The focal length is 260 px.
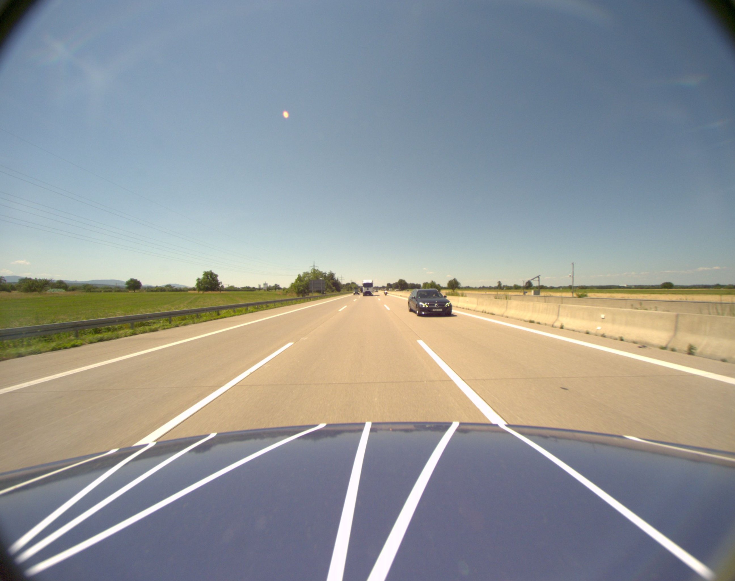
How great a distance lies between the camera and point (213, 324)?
13.9 meters

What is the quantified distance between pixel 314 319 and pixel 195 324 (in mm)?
6131

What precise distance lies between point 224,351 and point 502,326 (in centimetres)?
997

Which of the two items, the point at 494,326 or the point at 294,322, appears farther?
the point at 294,322

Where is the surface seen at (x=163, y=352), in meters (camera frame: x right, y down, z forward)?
(-6.07, 1.73, 7.63)

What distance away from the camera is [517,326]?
1047 cm

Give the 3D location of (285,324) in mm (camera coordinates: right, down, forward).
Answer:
(-4219, 1567, 13023)

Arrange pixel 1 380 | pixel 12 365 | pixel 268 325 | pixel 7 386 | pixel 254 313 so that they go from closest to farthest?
pixel 7 386
pixel 1 380
pixel 12 365
pixel 268 325
pixel 254 313

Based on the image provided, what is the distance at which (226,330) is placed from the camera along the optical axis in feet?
38.0

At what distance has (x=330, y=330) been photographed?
1081 centimetres

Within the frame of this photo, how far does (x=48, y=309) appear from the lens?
34555 millimetres

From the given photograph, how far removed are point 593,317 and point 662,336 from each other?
6.22 ft

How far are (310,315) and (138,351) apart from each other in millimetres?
9880

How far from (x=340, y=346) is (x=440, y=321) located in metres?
6.36

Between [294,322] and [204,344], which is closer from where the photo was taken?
[204,344]

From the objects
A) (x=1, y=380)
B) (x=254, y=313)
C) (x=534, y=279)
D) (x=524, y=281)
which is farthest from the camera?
(x=524, y=281)

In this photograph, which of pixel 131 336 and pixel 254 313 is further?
pixel 254 313

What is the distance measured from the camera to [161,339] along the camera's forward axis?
9.72 metres

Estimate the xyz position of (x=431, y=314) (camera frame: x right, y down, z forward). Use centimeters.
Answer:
(380, 128, 1567)

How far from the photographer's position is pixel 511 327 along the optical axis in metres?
10.1

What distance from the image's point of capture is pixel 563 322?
8981mm

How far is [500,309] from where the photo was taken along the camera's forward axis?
43.6 ft

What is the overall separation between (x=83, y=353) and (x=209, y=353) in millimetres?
4094
